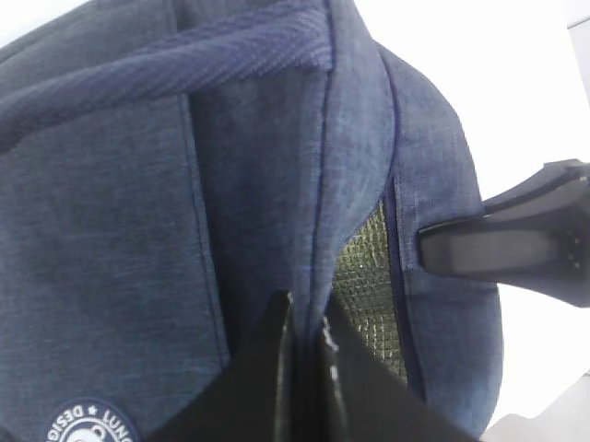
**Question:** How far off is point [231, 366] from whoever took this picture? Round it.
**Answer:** About 0.08 m

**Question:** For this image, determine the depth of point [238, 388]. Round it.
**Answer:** About 0.07 m

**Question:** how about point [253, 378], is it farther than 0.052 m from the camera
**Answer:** Yes

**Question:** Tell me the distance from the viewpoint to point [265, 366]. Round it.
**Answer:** About 0.08 m

